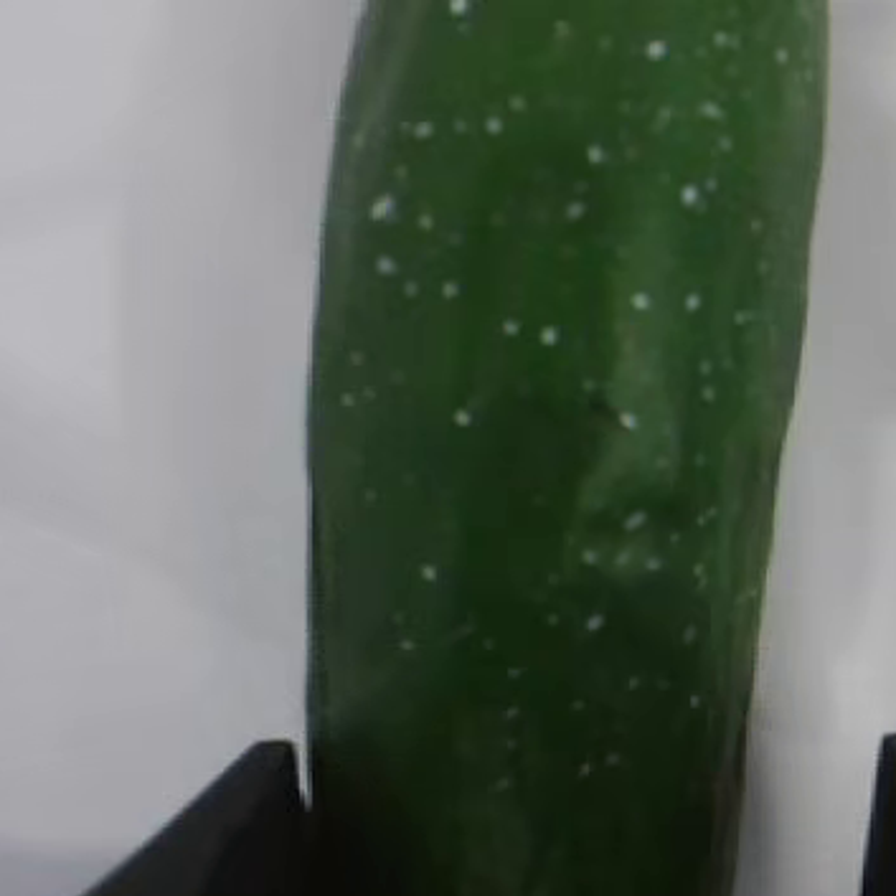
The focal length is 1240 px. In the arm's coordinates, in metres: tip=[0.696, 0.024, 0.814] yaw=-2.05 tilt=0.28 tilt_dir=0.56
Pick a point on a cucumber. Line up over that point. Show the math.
Cucumber: pixel (552, 585)
Where the gripper would land: (582, 824)
Gap right in the picture ≈ 0.000 m
Gap up in the picture ≈ 0.028 m
Picture right, in the arm's axes = (cos(yaw), sin(yaw)) = (cos(-2.05), sin(-2.05)) = (-0.461, -0.887)
Picture up, in the arm's axes = (-sin(yaw), cos(yaw)) = (0.887, -0.461)
Move = gap right * picture right + gap up * picture up = 0.000 * (-0.461, -0.887) + 0.028 * (0.887, -0.461) = (0.025, -0.013) m
Goal = tip + move = (0.696, 0.024) + (0.025, -0.013) = (0.721, 0.011) m
Distance to move = sqrt(0.025^2 + (-0.013)^2) = 0.028 m
Already lined up (within 0.02 m)? 0.028 >= 0.02, so no
